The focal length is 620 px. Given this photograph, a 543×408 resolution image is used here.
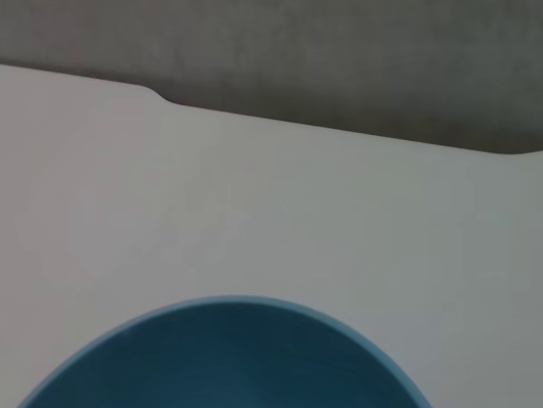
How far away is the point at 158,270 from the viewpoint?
0.405 m

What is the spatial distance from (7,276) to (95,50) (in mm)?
272

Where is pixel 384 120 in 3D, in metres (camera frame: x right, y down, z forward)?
(0.099, -0.074, 0.538)

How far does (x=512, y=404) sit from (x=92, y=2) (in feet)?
1.549

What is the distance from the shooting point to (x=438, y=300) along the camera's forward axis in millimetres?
372

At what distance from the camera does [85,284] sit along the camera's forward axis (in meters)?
0.400

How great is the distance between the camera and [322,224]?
428 mm

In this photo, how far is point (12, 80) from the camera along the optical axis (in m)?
0.612

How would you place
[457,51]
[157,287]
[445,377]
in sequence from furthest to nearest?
[457,51], [157,287], [445,377]

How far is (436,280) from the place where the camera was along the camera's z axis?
383 mm

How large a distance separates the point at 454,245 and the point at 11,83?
445mm

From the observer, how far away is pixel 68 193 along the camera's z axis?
0.471 m

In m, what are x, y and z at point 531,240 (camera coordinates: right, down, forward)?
(0.171, 0.024, 0.403)

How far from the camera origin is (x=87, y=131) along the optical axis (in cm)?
53.6

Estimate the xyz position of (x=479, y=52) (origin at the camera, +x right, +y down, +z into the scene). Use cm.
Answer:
(16.0, -11.7, 47.2)

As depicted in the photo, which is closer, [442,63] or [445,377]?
[445,377]

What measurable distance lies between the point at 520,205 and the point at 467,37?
5.35 inches

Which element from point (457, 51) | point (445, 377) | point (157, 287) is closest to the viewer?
point (445, 377)

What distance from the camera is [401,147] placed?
48.8 cm

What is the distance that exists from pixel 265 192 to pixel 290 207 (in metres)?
0.025

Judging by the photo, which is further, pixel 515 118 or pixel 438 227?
pixel 515 118

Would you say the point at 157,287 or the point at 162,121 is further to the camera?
the point at 162,121

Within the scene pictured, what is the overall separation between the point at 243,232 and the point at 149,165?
0.114 metres
